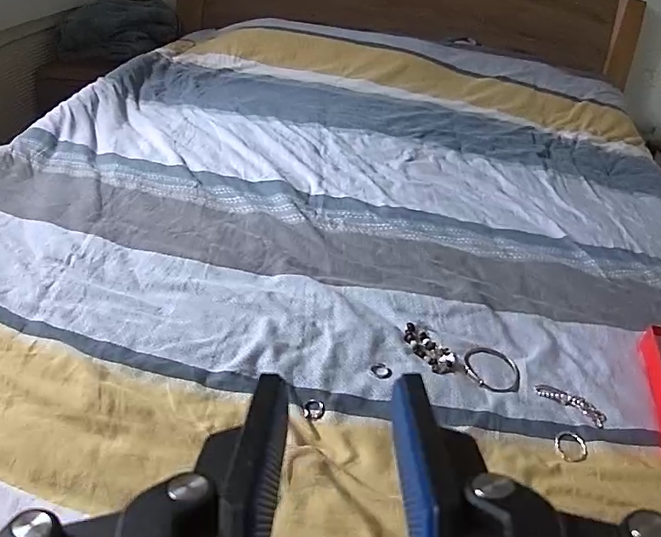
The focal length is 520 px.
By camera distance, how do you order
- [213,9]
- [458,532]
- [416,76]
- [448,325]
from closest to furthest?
[458,532] < [448,325] < [416,76] < [213,9]

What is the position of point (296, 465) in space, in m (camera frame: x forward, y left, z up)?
(0.434, 0.030, -0.172)

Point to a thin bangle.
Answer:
[490, 366]

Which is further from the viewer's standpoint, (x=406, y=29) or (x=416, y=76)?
(x=406, y=29)

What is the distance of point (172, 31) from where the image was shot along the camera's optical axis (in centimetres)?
182.8

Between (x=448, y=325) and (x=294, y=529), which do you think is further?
(x=448, y=325)

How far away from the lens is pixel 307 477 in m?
0.426

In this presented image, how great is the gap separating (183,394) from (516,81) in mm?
1536

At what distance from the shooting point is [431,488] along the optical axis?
8.5 cm

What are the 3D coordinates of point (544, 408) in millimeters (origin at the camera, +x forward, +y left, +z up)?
(539, -240, -159)

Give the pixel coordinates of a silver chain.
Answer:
(573, 401)

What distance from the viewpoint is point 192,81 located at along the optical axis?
4.330ft

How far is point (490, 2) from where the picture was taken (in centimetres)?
173.6

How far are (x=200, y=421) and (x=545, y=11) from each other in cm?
194.3

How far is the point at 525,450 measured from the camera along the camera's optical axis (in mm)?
485

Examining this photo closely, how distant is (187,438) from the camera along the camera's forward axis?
44.5 cm

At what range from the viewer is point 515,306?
26.77 inches

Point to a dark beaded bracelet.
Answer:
(429,347)

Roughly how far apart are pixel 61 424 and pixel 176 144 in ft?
2.188

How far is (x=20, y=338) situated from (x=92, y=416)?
13.7cm
